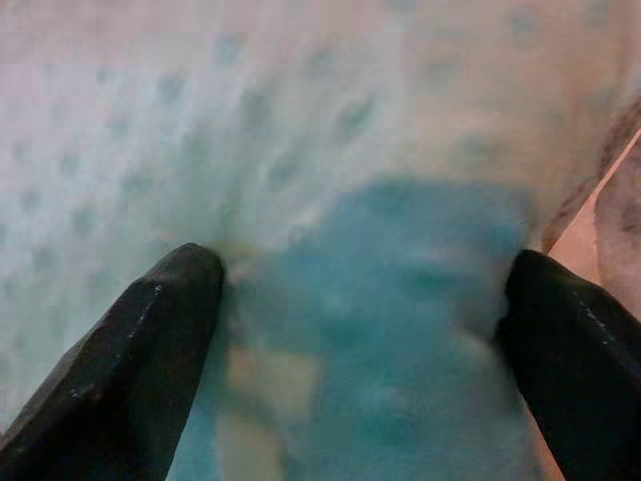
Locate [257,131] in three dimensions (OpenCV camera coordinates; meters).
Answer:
(-0.016, -0.026, 0.098)

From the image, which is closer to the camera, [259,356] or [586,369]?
[586,369]

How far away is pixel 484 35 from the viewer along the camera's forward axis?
86mm

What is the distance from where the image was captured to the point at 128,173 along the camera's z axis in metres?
0.109

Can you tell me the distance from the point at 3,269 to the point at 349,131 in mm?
111

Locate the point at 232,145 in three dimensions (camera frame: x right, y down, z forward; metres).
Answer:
(-0.022, -0.023, 0.100)

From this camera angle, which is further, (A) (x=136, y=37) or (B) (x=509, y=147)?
(A) (x=136, y=37)

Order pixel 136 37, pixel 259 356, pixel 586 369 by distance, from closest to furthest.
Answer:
pixel 586 369
pixel 259 356
pixel 136 37

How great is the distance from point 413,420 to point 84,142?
111 millimetres

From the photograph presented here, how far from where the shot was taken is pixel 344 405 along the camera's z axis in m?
0.079

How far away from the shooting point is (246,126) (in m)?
0.099

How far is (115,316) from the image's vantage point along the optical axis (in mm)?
68

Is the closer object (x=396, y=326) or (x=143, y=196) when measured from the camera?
(x=396, y=326)

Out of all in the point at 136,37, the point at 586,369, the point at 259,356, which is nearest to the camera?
the point at 586,369

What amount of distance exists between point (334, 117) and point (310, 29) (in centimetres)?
2.4

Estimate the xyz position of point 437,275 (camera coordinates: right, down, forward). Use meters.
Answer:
(0.022, 0.007, 0.078)

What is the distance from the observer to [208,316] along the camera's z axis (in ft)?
0.303

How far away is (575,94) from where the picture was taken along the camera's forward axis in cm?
9.1

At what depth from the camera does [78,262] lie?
112 mm

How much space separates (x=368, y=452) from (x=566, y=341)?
4.1 cm

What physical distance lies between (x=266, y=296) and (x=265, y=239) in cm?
1.3

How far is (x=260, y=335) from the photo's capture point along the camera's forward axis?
0.089 m

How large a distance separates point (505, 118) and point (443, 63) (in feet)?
0.057
